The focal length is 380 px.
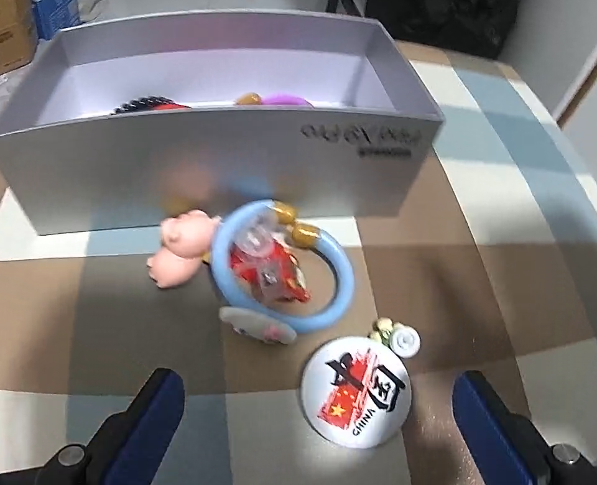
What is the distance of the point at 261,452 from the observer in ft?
0.390

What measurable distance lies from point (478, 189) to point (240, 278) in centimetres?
14.9

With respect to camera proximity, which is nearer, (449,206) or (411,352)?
(411,352)

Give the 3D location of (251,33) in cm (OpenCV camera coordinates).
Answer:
(-2.7, -11.6, 18.9)

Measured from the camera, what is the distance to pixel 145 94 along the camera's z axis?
0.207 meters

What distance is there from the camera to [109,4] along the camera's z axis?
124.3 centimetres

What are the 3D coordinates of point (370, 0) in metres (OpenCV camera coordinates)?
(0.119, -0.423, 0.561)

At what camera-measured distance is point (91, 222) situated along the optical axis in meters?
0.156

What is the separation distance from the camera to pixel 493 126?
252 millimetres

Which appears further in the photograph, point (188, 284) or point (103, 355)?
point (188, 284)

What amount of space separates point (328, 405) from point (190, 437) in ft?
0.166

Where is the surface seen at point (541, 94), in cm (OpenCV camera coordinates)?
(31.3, -20.3, 40.3)

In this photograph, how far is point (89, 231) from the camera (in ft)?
0.531

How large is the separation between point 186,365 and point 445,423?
4.05 inches

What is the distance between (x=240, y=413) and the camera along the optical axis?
0.126 meters

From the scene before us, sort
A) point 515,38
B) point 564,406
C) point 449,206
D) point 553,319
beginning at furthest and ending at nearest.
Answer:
point 515,38, point 449,206, point 553,319, point 564,406

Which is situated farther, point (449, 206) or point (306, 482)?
point (449, 206)

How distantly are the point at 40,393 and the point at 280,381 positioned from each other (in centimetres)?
9.8

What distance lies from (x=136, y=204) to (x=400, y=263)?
12.0cm

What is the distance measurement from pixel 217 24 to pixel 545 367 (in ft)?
0.793

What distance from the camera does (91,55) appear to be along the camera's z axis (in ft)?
0.579

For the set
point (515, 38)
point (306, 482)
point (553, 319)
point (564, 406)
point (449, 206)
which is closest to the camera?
point (306, 482)

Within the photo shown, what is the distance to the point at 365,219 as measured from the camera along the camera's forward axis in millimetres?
184
